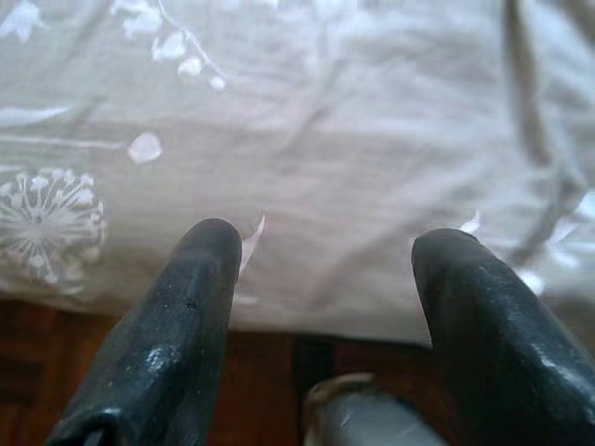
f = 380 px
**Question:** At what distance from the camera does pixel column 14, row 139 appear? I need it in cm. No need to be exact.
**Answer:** 25 cm

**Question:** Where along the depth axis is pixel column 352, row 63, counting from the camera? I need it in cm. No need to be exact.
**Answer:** 26 cm

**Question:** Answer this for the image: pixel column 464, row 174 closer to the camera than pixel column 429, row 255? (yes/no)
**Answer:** no

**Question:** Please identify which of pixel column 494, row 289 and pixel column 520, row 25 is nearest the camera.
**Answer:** pixel column 494, row 289

